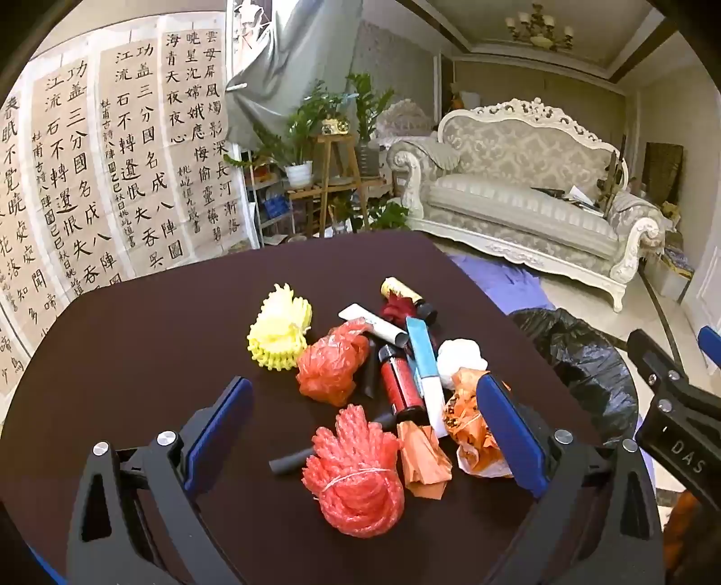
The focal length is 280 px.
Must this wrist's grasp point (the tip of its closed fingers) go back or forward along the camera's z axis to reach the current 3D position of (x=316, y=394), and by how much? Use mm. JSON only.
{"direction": "forward", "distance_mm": 67}

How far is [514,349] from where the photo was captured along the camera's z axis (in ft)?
0.808

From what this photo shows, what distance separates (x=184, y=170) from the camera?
858 millimetres

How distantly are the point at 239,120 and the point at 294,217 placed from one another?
832 mm

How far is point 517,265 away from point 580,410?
163.6cm

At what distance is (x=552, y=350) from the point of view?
15.46 inches

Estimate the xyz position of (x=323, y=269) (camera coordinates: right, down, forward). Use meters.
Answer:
(-0.056, -0.046, 0.377)

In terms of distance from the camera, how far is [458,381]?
7.00 inches

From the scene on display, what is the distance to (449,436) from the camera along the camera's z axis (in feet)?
0.594

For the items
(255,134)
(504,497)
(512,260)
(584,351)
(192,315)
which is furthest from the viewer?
(512,260)

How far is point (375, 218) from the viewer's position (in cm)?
165.8

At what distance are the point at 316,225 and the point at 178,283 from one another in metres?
1.435

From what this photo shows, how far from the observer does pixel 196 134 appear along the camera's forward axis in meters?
0.825

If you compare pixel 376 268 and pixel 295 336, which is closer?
pixel 295 336

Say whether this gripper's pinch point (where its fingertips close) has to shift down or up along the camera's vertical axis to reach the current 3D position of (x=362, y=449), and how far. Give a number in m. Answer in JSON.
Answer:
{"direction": "down", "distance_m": 0.045}

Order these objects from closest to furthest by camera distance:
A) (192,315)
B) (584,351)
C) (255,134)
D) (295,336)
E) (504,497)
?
(504,497), (295,336), (192,315), (584,351), (255,134)

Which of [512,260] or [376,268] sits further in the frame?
[512,260]

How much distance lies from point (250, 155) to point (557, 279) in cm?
196.3

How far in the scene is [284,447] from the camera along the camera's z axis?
0.575 feet

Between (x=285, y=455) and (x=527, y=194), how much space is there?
5.731 ft

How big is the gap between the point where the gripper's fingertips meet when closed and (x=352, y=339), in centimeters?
8.4

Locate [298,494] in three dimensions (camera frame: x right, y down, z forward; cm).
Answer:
(-4.4, 12.6, 14.6)

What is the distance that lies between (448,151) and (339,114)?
3.199 ft

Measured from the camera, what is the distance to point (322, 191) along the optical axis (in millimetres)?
1351

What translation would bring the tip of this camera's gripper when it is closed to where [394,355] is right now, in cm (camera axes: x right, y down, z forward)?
(2.5, 0.8, 9.3)

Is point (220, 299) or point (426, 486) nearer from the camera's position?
point (426, 486)

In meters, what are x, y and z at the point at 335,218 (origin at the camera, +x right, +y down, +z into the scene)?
(-0.172, -0.497, 1.569)
